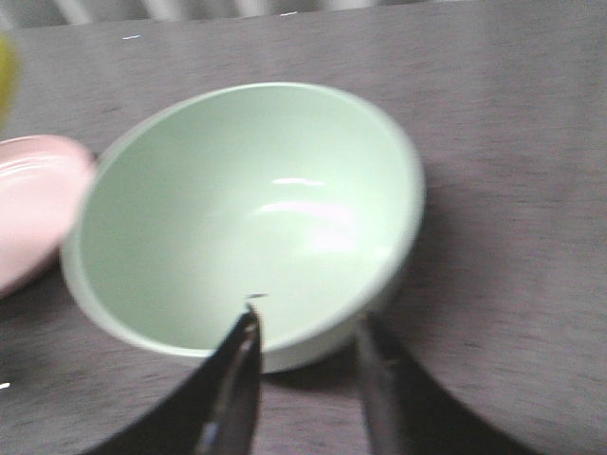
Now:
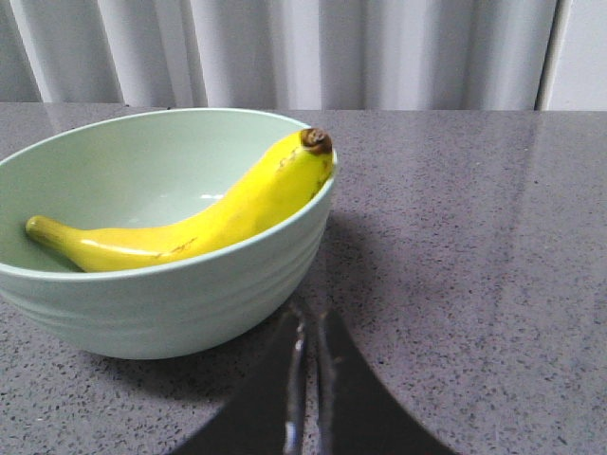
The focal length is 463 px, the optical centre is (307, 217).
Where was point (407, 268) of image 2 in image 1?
[493, 233]
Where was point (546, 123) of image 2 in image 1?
out of view
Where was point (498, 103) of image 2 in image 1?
out of view
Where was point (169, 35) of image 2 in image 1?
out of view
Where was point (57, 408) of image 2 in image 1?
hidden
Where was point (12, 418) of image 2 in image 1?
hidden
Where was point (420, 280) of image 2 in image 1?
[507, 248]
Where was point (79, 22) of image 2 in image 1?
out of view
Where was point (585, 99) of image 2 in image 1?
out of view
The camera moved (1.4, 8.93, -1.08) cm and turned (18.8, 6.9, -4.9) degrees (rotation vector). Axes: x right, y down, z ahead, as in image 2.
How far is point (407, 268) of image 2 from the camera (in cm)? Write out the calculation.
In image 1: (493, 233)
Lens distortion: small
Corrected for the turn = (493, 233) rotated by (-18.8, -6.9, 4.9) degrees = (433, 403)
Shift in y = 403 - 268 = 135 px
Pixels from centre = 403 - 217 = 186 px
Depth = (focal length * move down - pixels from centre * move ahead) / shift = (463 * 8.93 - 186 * (-1.08)) / 135 = (4134.59 - (-200.88)) / 135 = 4335.47 / 135 = 32.1 cm
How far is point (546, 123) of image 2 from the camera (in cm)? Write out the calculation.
In image 1: out of view, so can't triangulate
Estimated depth ≈ 54.0 cm
